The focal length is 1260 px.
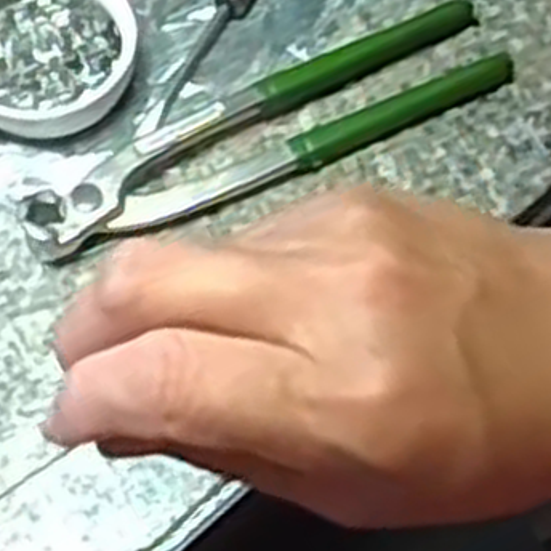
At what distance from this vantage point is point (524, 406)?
0.254 m

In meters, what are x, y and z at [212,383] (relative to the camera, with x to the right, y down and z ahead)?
(-0.012, 0.020, 0.233)

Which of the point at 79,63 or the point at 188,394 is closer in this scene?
the point at 188,394

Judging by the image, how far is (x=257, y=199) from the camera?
49.2 centimetres

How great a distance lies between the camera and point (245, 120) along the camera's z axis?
502 mm

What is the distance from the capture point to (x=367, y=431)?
0.233 metres

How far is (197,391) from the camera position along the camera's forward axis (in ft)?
0.763

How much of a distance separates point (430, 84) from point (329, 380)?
0.977 feet

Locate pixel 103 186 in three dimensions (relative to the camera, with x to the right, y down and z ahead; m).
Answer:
(-0.064, -0.033, 0.474)

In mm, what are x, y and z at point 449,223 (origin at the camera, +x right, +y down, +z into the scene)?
(37, -11, 269)

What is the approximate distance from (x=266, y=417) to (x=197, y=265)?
0.109ft

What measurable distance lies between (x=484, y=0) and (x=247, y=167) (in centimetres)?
13.2

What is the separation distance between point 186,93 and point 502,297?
0.274 m

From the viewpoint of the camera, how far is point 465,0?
537mm

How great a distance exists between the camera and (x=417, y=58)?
525mm

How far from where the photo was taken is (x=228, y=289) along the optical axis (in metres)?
0.241

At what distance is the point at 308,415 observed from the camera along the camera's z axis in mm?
232

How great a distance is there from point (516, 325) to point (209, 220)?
243 millimetres

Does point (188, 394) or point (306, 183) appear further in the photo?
point (306, 183)
